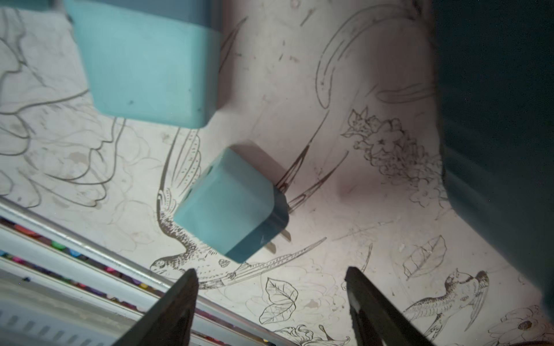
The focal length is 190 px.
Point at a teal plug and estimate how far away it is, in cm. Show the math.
Position in the image: (231, 210)
Edge pixels: (207, 244), (264, 176)
Apparent span = √((264 - 207)² + (244 - 176)²) = 89 px
Real span ≈ 4.3 cm
Distance = focal length × real span / apparent span = 190 × 4.3 / 89 = 9.2 cm
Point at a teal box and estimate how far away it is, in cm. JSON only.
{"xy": [149, 45], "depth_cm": 5.9}
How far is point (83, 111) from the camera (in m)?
0.091
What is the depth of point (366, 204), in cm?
12.8
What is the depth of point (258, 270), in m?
0.151
